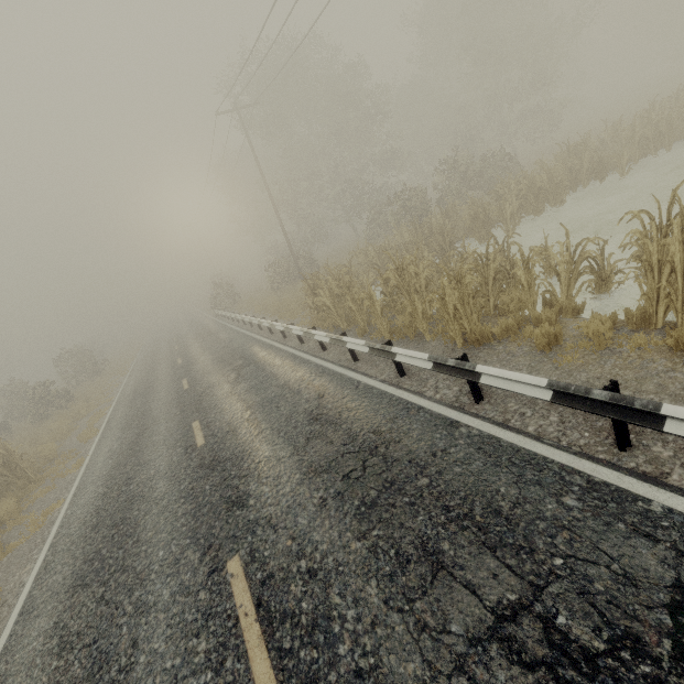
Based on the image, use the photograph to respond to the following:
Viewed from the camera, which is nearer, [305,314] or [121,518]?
[121,518]

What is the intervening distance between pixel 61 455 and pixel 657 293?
18254mm

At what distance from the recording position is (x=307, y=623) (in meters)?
3.40

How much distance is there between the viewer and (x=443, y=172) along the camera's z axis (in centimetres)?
2251

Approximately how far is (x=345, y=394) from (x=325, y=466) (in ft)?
7.01

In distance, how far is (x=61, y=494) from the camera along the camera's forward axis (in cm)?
1026

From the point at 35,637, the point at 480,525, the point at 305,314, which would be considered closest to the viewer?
the point at 480,525

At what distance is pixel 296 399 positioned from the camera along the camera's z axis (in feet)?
26.9

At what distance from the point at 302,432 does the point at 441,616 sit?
4126 millimetres

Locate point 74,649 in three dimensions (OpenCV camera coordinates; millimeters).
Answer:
(-3435, 3943, 4479)

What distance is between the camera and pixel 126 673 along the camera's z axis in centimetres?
381

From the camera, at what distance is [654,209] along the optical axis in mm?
11355

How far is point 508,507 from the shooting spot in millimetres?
3622

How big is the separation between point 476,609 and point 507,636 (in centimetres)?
28

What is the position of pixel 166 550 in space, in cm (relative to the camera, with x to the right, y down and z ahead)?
(-268, 318, 535)

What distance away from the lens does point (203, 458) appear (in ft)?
24.7

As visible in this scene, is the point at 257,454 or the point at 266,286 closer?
the point at 257,454

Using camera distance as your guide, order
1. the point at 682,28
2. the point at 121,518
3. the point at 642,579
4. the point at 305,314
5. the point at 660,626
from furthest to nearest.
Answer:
the point at 682,28, the point at 305,314, the point at 121,518, the point at 642,579, the point at 660,626

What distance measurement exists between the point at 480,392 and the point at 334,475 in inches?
103

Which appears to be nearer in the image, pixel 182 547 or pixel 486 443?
pixel 486 443

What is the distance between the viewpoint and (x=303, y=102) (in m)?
28.8

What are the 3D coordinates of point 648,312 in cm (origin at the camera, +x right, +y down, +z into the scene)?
(470, -45, 543)

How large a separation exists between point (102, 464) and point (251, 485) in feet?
23.4
